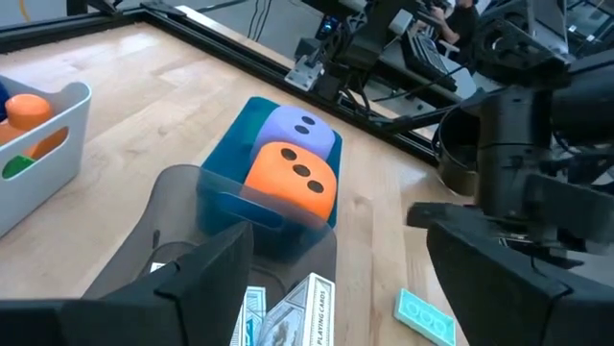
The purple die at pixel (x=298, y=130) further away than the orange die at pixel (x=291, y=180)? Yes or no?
Yes.
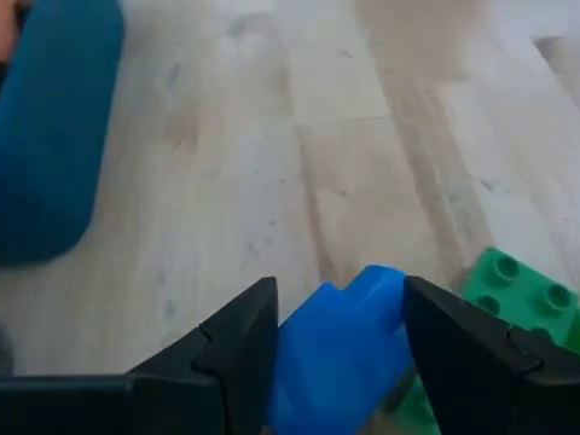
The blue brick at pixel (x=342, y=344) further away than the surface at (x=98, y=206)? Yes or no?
No.
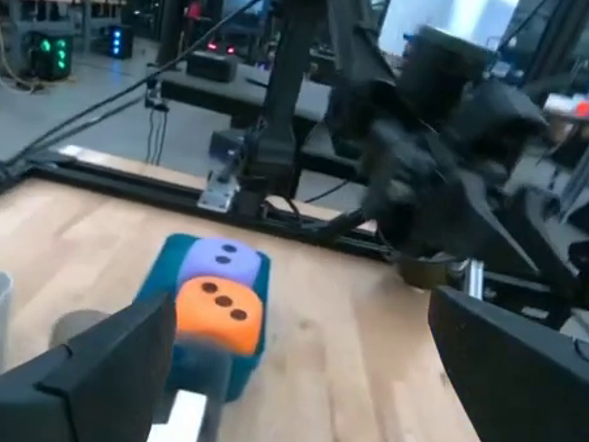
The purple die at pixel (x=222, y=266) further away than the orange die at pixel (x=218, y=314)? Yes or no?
Yes.
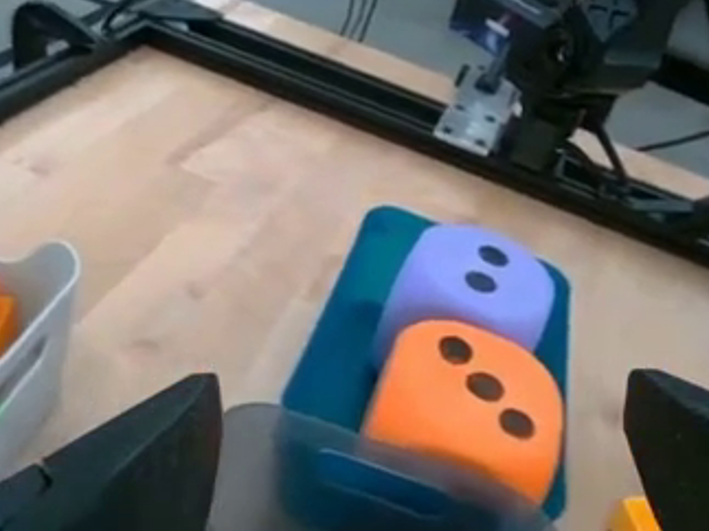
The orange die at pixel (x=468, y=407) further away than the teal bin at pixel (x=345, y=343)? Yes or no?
No.
